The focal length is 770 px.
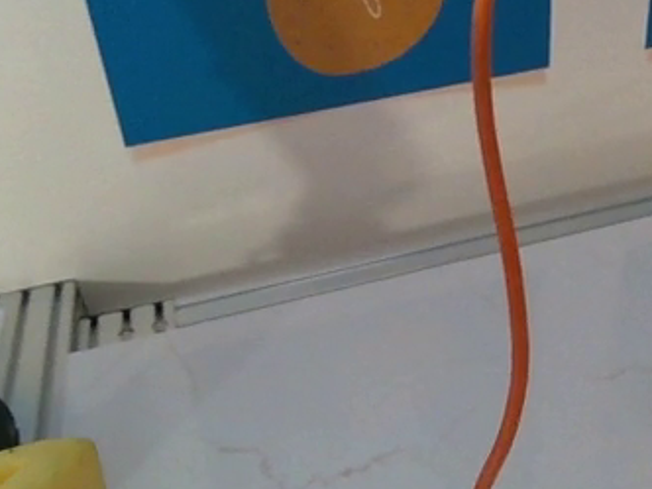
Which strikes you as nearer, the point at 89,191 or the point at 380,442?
the point at 380,442

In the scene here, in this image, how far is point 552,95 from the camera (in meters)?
0.762

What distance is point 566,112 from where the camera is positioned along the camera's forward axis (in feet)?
2.547

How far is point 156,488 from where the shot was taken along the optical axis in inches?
21.17

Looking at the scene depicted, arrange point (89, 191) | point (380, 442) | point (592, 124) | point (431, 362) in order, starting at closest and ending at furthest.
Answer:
point (380, 442)
point (431, 362)
point (89, 191)
point (592, 124)

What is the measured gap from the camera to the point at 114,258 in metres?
0.755

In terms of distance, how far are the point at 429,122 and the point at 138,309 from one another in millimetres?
329

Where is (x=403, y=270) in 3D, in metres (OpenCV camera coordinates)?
(0.073, 0.023, 0.714)

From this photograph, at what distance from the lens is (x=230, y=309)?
709 millimetres

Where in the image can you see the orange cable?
[515, 287]

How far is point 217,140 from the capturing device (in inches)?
27.92

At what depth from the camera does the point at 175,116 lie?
0.689 meters

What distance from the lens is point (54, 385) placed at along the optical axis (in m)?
0.637

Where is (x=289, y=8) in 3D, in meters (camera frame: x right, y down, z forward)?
(-0.031, -0.203, 0.657)

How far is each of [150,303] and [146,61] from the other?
233 mm

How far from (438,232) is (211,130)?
0.270 metres

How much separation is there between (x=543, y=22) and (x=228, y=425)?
1.521ft
